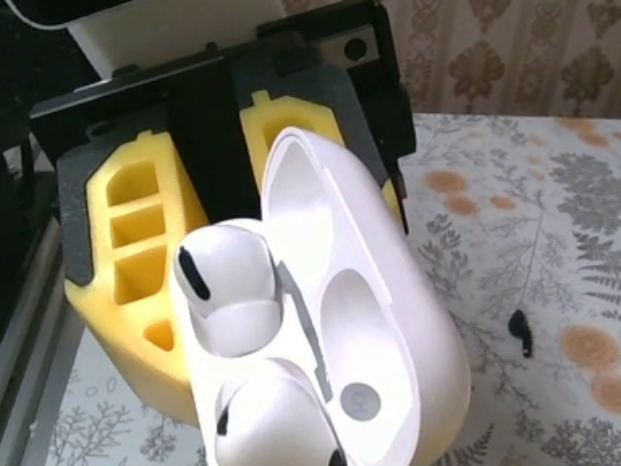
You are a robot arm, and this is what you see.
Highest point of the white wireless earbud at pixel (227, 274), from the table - 22 cm
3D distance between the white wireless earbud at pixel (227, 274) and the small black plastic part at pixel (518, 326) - 34 cm
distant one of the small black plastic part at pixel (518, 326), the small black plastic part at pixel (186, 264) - The small black plastic part at pixel (518, 326)
